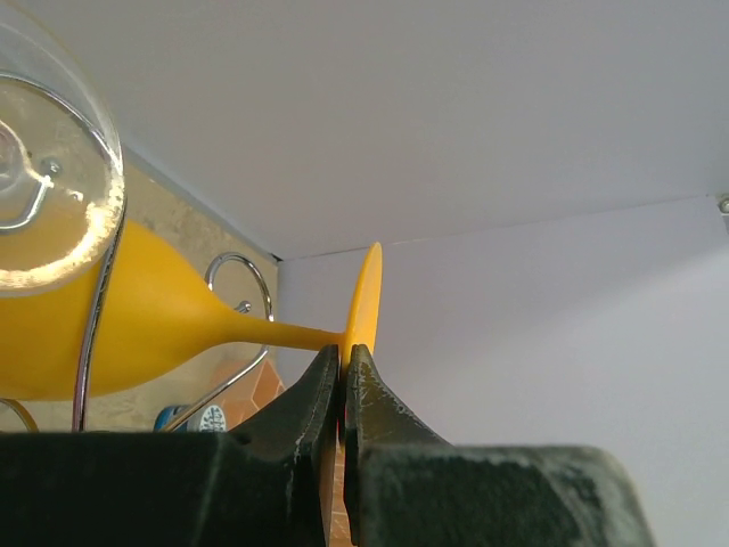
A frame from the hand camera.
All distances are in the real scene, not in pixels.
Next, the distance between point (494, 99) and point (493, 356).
~50.6 centimetres
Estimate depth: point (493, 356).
~88.9 centimetres
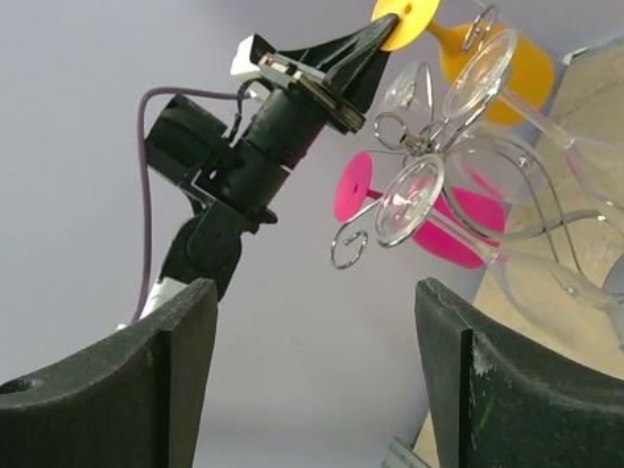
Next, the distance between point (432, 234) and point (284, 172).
~17.1 centimetres
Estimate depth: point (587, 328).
~60.4 centimetres
